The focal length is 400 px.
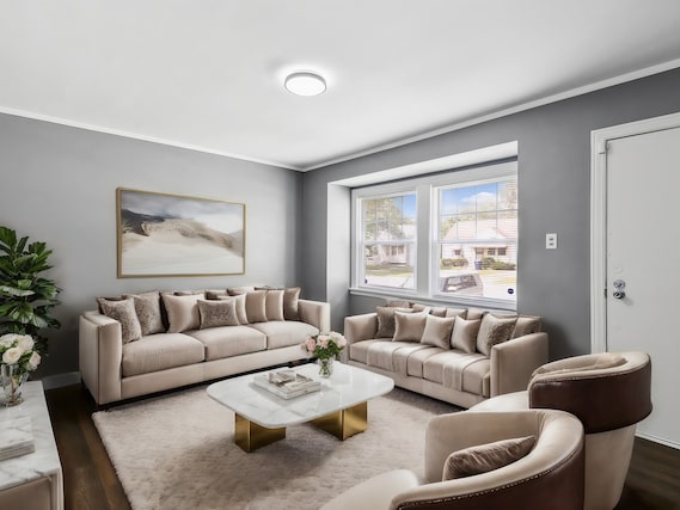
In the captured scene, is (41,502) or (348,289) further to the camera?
(348,289)

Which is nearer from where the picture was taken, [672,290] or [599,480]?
[599,480]

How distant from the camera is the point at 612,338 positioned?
2912 millimetres

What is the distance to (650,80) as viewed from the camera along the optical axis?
2729 millimetres

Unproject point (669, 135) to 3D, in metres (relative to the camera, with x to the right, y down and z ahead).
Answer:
(2.23, -0.81, 2.66)

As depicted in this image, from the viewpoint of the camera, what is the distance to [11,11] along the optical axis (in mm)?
2154

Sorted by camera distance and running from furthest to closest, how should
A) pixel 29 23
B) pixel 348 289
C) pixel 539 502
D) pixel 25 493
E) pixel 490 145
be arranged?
1. pixel 348 289
2. pixel 490 145
3. pixel 29 23
4. pixel 25 493
5. pixel 539 502

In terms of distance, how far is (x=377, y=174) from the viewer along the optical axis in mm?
4906

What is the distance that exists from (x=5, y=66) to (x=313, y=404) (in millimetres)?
3136

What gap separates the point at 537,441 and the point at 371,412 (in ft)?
6.87

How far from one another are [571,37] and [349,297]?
4.08 meters

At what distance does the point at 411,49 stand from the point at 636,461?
2960mm

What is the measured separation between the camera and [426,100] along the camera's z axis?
3307mm

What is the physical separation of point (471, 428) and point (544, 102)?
2796mm

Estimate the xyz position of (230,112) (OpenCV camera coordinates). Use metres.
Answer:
(-0.99, -1.28, 3.59)

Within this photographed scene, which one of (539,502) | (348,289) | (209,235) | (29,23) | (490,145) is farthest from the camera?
(348,289)

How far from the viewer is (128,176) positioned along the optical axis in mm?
4263

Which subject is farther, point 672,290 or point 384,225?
point 384,225

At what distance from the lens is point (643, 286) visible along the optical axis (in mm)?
2762

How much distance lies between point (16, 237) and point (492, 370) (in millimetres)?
4130

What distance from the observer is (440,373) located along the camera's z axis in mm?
3239

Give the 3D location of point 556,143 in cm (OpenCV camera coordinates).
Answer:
(176, -91, 322)

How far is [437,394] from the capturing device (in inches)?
129
